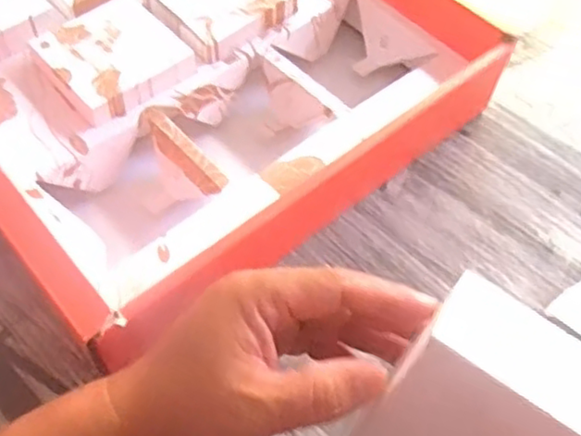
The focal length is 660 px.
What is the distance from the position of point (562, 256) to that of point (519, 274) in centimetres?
3.3

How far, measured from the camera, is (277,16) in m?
0.494

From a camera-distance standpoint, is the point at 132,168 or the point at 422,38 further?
the point at 422,38

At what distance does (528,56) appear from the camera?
1.802ft

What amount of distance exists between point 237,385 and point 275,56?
0.891 feet

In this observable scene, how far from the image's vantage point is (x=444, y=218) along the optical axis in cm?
45.8

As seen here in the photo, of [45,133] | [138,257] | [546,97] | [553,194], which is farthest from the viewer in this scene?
[546,97]

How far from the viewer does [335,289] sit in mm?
301

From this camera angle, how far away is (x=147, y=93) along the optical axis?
17.59 inches

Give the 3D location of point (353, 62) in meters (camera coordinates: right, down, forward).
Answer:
(0.047, -0.121, 0.523)

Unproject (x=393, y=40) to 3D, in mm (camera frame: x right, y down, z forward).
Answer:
(76, -135, 513)

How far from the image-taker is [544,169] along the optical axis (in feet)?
1.584

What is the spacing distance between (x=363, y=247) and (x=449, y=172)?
0.088 metres

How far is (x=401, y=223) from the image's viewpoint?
455mm

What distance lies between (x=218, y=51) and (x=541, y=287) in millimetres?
265

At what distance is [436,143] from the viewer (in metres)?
0.489

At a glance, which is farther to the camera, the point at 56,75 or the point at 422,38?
the point at 422,38

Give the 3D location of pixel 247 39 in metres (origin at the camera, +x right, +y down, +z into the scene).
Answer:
(-0.034, -0.132, 0.488)

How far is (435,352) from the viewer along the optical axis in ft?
0.870

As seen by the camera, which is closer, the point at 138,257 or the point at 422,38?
the point at 138,257

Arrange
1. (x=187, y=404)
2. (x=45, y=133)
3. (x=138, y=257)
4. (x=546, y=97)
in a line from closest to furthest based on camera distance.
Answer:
(x=187, y=404) < (x=138, y=257) < (x=45, y=133) < (x=546, y=97)

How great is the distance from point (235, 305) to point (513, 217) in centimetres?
24.4

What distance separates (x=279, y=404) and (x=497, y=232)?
236 mm
